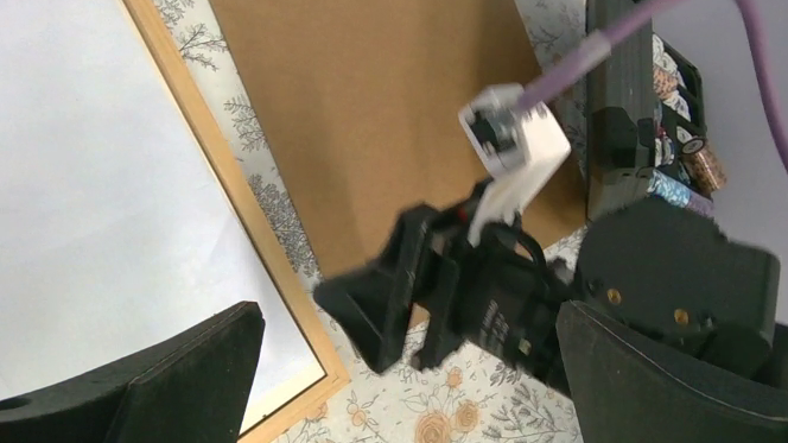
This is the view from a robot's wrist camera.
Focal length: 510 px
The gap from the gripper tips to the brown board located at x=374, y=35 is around 0.41 m.
